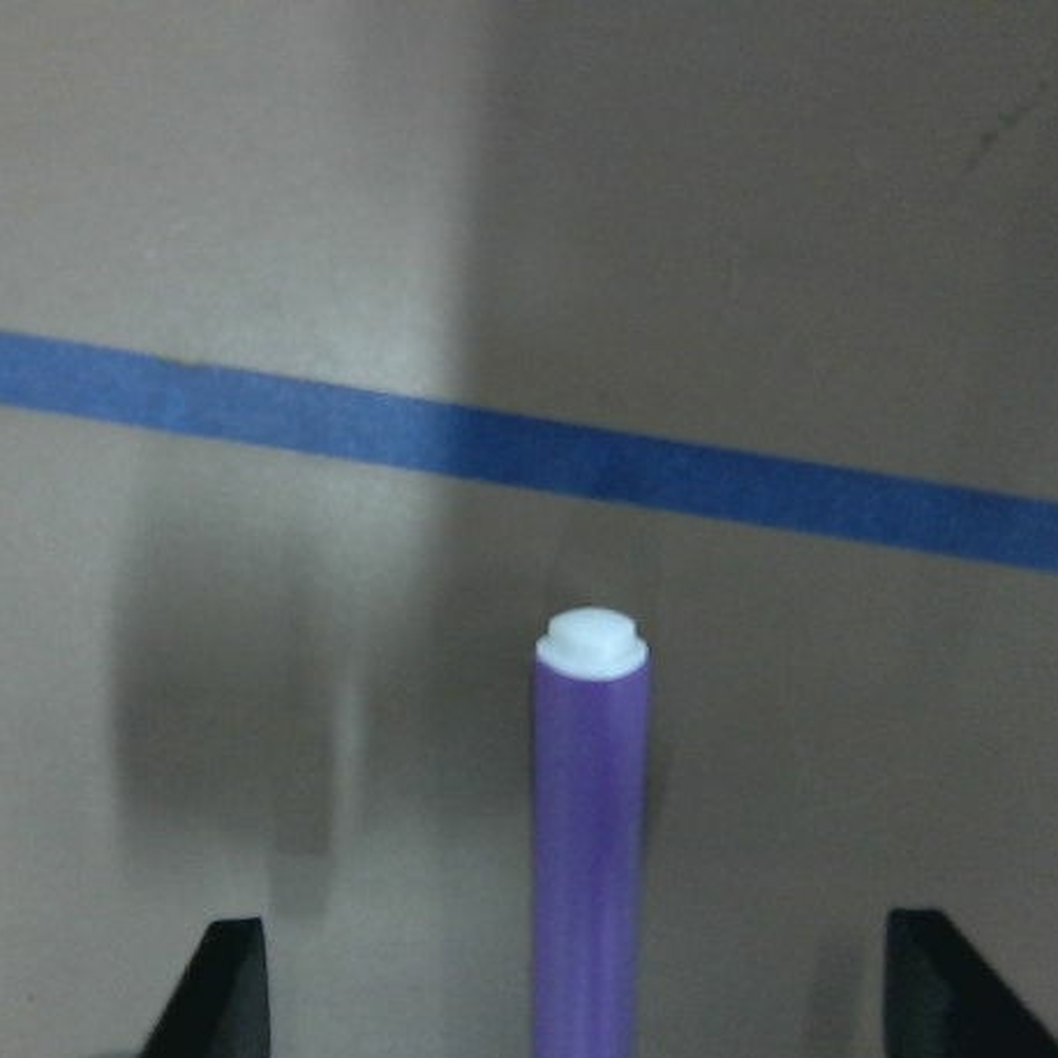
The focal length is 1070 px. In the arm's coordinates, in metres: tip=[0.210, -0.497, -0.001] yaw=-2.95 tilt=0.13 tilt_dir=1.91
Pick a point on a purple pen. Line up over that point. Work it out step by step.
Purple pen: at (590, 698)
Spot straight below the gripper: (569, 936)
Error right in the picture ≈ 0.003 m
Error up in the picture ≈ 0.039 m
Picture right, in the arm's axes = (cos(yaw), sin(yaw)) = (cos(-2.95), sin(-2.95)) = (-0.982, -0.190)
Picture up, in the arm's axes = (-sin(yaw), cos(yaw)) = (0.190, -0.982)
Move = error right · picture right + error up · picture up = 0.003 · (-0.982, -0.190) + 0.039 · (0.190, -0.982) = (0.004, -0.039) m
Goal = tip + move = (0.210, -0.497) + (0.004, -0.039) = (0.214, -0.536) m
Length of the move = √(0.004² + (-0.039)²) = 0.039 m
Already lined up (within 0.02 m)? 0.039 ≥ 0.02, so no
